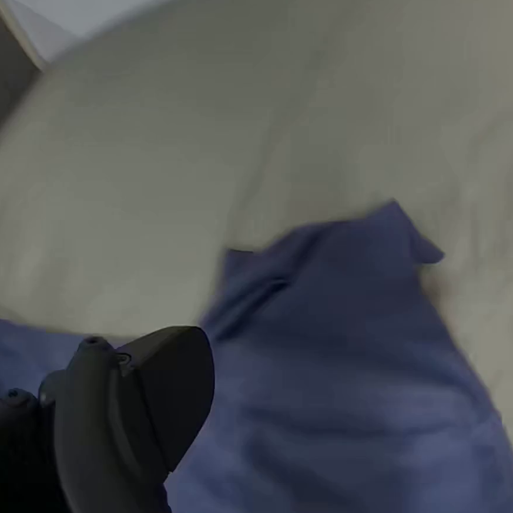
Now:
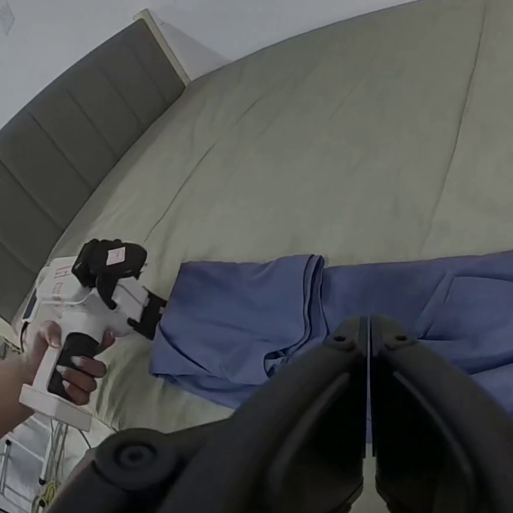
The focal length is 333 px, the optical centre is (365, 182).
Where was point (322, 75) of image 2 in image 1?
[124, 84]
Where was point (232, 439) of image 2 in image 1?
on the gripper
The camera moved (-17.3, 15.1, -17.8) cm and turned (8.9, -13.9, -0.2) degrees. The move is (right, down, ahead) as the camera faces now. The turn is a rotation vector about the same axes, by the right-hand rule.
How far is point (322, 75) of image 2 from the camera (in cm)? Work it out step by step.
Same point in image 1: (124, 84)
Lens distortion: too large to triangulate
Depth by eye ≈ 70.0 cm
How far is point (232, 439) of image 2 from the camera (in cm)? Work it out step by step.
Same point in image 1: it moves with the camera, so can't triangulate
Depth by eye ≈ 4.7 cm
